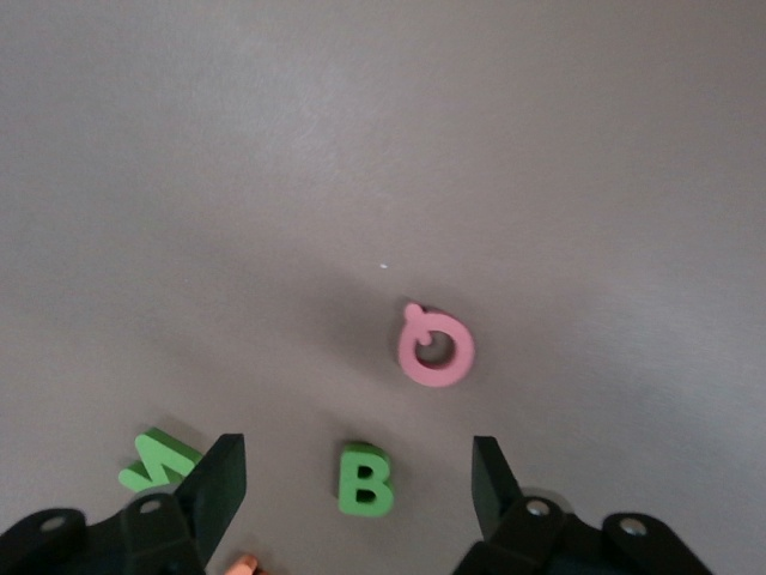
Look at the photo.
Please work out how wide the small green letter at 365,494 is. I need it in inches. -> 0.9 in
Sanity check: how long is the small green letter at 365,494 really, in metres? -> 0.033 m
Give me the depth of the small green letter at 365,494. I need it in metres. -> 0.219 m
